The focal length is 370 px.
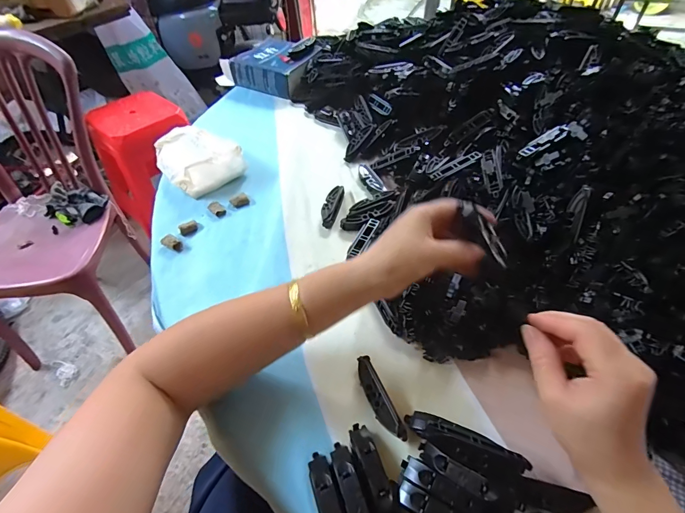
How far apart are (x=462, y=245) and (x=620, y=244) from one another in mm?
179

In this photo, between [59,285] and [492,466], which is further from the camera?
[59,285]

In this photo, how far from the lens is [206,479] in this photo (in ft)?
1.318

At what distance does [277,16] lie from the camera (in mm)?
2092

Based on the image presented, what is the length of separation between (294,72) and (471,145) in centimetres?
40.8

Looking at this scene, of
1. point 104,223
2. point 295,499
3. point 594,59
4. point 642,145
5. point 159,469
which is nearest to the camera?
point 159,469

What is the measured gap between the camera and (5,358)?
52.11 inches

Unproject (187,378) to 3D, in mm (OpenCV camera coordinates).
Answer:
(-124, 98, 299)

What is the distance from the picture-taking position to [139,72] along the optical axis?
2066mm

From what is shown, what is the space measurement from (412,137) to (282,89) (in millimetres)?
320

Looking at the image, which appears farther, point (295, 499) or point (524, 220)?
point (524, 220)

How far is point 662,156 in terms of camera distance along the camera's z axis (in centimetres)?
36.7

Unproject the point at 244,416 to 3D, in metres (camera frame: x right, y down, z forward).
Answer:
(-0.087, 0.142, 0.333)

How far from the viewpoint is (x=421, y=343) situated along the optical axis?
14.83 inches

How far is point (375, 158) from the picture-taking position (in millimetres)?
595

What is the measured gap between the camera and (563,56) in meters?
0.525

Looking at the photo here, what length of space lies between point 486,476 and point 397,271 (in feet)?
0.548

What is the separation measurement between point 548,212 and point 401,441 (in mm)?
278

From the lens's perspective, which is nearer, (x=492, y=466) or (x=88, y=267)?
(x=492, y=466)

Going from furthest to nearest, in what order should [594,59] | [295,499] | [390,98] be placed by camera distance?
1. [390,98]
2. [594,59]
3. [295,499]

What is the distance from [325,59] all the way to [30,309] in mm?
1569

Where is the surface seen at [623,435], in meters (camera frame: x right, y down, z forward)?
(0.176, 0.112, 0.233)

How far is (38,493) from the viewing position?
0.717ft
